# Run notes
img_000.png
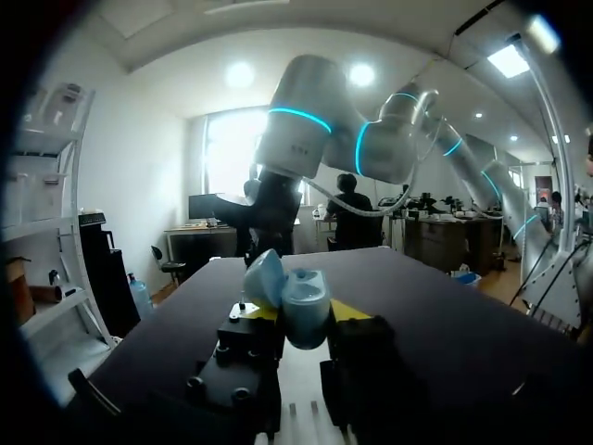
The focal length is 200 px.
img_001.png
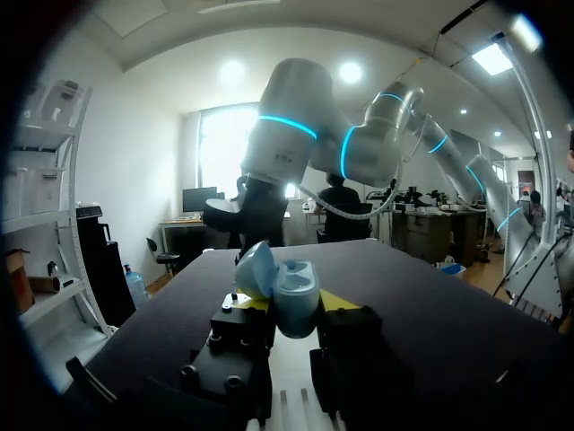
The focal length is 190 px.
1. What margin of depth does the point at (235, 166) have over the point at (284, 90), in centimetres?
242.4 cm
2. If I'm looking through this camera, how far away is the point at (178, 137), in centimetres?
235.1 cm
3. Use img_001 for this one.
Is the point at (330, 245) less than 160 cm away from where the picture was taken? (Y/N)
Y
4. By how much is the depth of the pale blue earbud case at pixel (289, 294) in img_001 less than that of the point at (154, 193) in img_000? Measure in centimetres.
169.2 cm
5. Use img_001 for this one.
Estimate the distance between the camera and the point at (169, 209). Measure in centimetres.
221.8 cm
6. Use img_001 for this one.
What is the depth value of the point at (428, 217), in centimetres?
140.4 cm
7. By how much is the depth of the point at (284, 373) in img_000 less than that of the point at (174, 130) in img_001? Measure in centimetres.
202.5 cm
